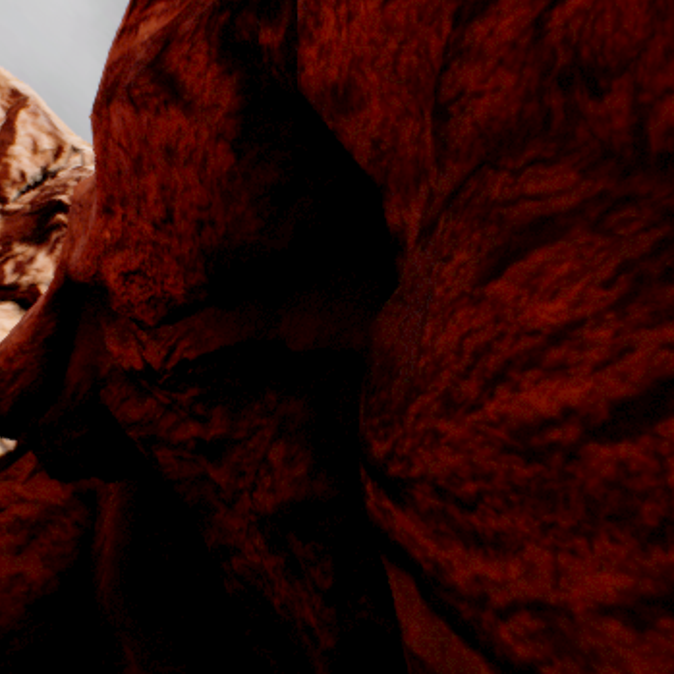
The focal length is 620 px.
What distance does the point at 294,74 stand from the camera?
156 inches

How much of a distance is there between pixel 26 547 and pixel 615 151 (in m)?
17.2

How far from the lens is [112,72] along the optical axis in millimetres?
5531

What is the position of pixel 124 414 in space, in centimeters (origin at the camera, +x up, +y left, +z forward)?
(-105, 294, 828)

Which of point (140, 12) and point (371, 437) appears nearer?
point (371, 437)

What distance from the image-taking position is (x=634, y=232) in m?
2.12

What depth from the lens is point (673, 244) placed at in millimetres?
2037

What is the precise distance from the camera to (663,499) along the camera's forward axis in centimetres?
192

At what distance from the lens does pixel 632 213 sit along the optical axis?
2.14m

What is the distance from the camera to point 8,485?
1691 cm

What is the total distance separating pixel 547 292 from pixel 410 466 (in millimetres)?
938

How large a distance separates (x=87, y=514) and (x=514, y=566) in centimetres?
1650

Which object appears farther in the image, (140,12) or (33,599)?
(33,599)

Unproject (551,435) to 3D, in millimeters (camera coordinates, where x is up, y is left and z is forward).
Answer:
(-329, -714, 2207)

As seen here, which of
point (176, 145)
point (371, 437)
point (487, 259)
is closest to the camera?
point (487, 259)

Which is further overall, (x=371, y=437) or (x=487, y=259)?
(x=371, y=437)

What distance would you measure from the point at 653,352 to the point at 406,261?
1.70 m

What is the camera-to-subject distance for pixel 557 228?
2.26 m

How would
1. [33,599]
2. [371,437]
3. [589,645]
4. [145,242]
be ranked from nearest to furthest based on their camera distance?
[589,645] → [371,437] → [145,242] → [33,599]

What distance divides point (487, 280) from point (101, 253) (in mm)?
6066

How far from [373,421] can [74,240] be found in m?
7.13

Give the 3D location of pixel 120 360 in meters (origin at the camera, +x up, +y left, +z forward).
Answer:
(-0.31, 3.03, 8.33)

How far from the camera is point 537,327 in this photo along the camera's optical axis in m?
2.24
